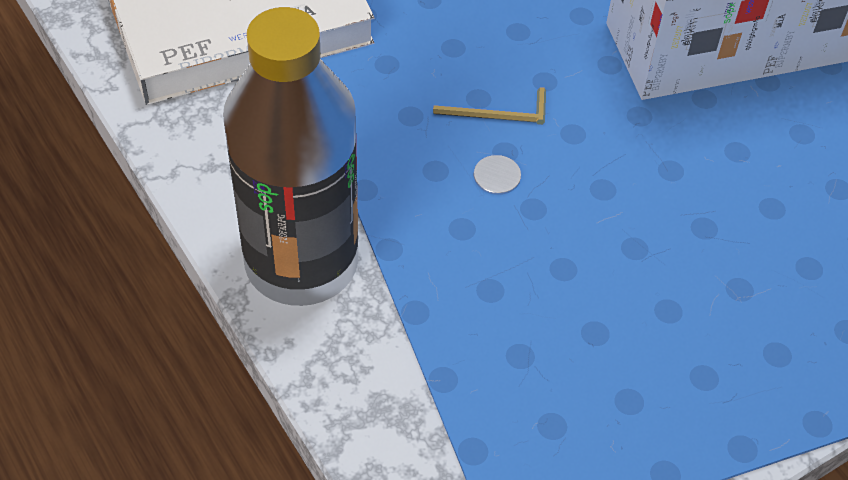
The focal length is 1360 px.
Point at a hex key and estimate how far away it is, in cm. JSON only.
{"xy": [499, 114], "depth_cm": 74.1}
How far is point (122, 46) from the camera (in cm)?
77.1
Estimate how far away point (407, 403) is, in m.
0.646
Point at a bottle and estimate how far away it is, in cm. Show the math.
Pixel: (293, 163)
Edges: (229, 158), (356, 154)
Apparent size = √((356 - 229)² + (158 - 154)²) = 127 px
Actual size ≈ 5.6 cm
Depth = focal length · actual size / apparent size = 1360 · 5.6 / 127 = 60.0 cm
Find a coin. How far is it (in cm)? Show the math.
Pixel: (497, 174)
Edges: (474, 175), (520, 175)
Apparent size = 520 - 474 = 46 px
Actual size ≈ 2.4 cm
Depth = focal length · actual size / apparent size = 1360 · 2.4 / 46 = 71.0 cm
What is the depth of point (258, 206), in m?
0.613
